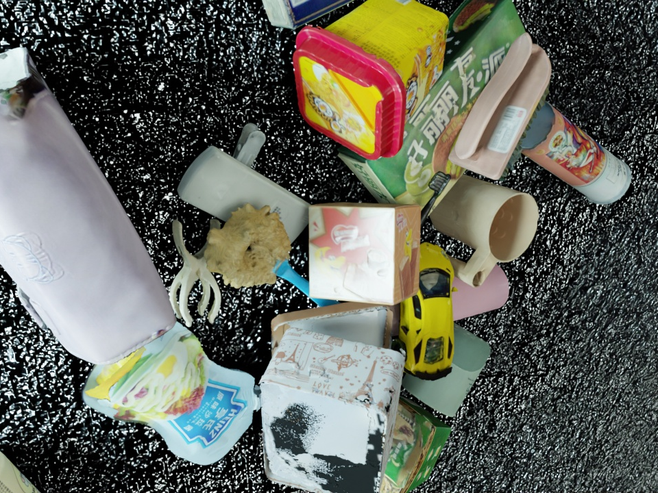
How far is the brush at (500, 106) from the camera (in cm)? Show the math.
Edges: (537, 44), (471, 171)
Actual size across the view ≈ 14.8 cm
Size in the image = √((537 - 471)² + (171 - 44)²) = 143 px
Focal length ≈ 630 px
Depth = focal length · actual size / size in the image = 630 · 14.8 / 143 = 65.2 cm
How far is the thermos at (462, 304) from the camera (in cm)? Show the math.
Edges: (392, 320), (509, 286)
Actual size across the view ≈ 15.2 cm
Size in the image = √((509 - 392)² + (320 - 286)²) = 122 px
Depth = focal length · actual size / size in the image = 630 · 15.2 / 122 = 78.5 cm
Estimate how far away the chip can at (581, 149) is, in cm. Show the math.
Edges: (530, 123), (623, 195)
Actual size across the view ≈ 15.8 cm
Size in the image = √((623 - 530)² + (195 - 123)²) = 118 px
Depth = focal length · actual size / size in the image = 630 · 15.8 / 118 = 84.4 cm
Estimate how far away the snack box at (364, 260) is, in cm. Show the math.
Edges: (308, 254), (419, 254)
Actual size across the view ≈ 11.2 cm
Size in the image = 419 - 308 = 111 px
Depth = focal length · actual size / size in the image = 630 · 11.2 / 111 = 63.6 cm
